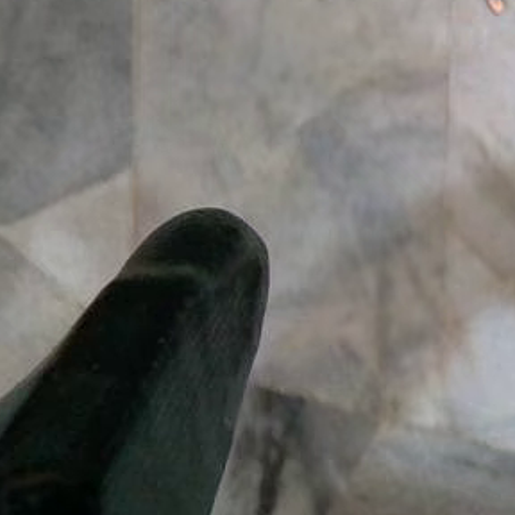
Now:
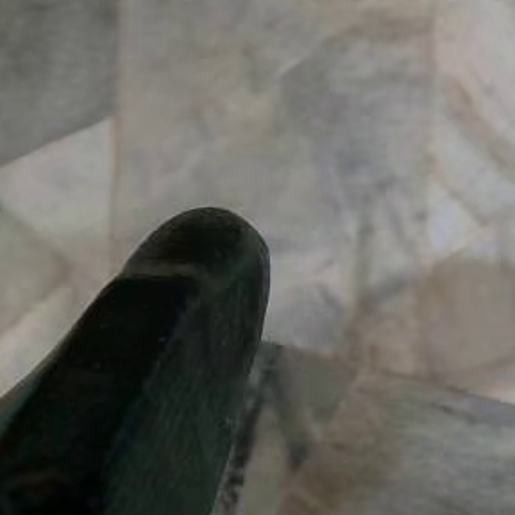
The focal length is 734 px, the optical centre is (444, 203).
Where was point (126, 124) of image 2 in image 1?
[143, 177]
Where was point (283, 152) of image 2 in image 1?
[300, 206]
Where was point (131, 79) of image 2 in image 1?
[147, 132]
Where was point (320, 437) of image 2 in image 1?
[344, 488]
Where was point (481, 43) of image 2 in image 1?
[499, 95]
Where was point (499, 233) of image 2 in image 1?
out of view
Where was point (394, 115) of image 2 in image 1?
[411, 168]
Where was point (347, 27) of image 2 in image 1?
[362, 79]
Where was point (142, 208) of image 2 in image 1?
hidden
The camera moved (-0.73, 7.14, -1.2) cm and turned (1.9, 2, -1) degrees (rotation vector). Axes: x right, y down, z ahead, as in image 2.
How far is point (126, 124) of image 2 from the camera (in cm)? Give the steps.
In image 1: (143, 177)
Lens distortion: small
With the camera's turn undone = (143, 177) rotated by (-1.9, -2, 1) degrees = (113, 196)
Disparity in y = 196 - 124 = 72 px
Pixels from centre = 196 - 203 = -7 px
Depth = (focal length * move down - pixels from centre * move ahead) / disparity = (734 * 7.14 - (-7) * (-1.2)) / 72 = (5240.76 - 8.4) / 72 = 5232.36 / 72 = 72.7 cm
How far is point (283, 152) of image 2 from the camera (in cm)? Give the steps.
In image 1: (300, 206)
Lens distortion: small
With the camera's turn undone = (300, 206) rotated by (-1.9, -2, 1) degrees = (273, 228)
Disparity in y = 228 - 152 = 76 px
Pixels from centre = 228 - 203 = 25 px
Depth = (focal length * move down - pixels from centre * move ahead) / disparity = (734 * 7.14 - 25 * (-1.2)) / 76 = (5240.76 - (-30)) / 76 = 5270.76 / 76 = 69.4 cm
